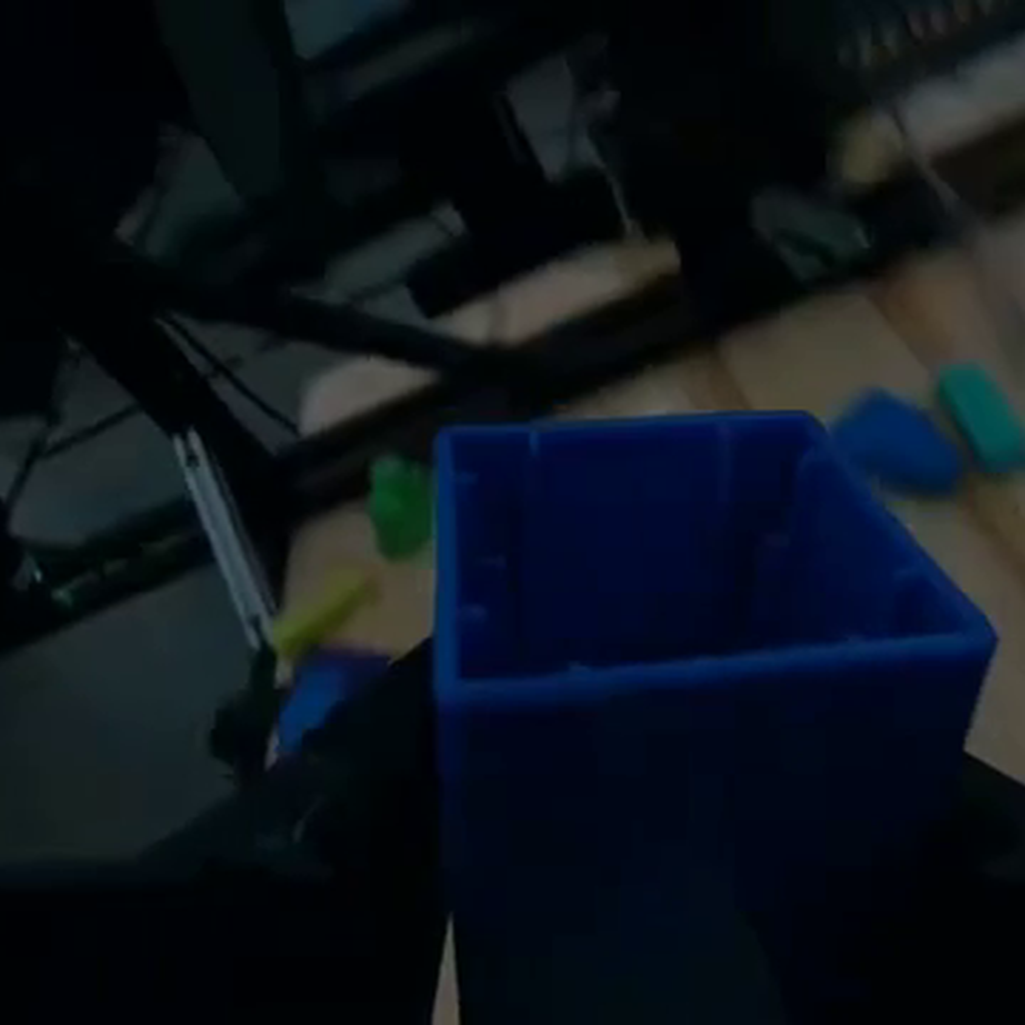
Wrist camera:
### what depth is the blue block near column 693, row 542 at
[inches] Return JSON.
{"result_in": 3.3}

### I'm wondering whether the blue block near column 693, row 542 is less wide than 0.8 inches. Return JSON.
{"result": false}

